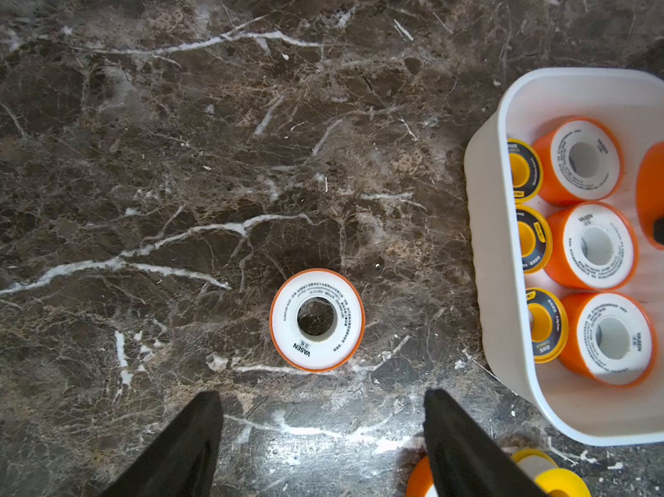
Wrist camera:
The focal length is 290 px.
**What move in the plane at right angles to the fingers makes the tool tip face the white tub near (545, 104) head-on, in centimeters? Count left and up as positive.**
-18.5, 7.8

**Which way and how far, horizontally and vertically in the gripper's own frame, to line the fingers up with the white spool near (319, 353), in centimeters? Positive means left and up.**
0.1, -7.7

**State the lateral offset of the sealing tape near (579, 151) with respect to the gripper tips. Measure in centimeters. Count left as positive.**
-23.1

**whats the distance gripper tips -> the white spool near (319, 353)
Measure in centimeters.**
12.1

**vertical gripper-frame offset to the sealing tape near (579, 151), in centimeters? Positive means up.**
4.1

